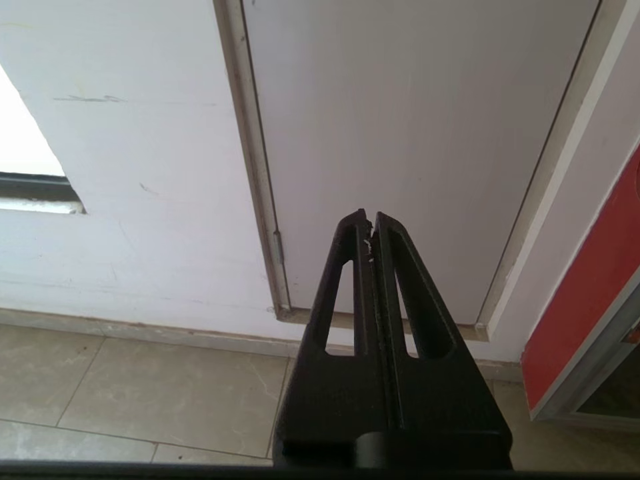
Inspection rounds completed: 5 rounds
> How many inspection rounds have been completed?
A total of 5 inspection rounds have been completed.
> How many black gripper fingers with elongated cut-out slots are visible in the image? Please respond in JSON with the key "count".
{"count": 2}
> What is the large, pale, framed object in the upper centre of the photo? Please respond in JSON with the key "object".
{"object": "door"}
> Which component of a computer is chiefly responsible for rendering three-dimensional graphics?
The graphics processing unit (GPU)
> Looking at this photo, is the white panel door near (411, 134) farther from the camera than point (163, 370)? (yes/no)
no
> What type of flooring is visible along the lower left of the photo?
Greyish-beige tiles
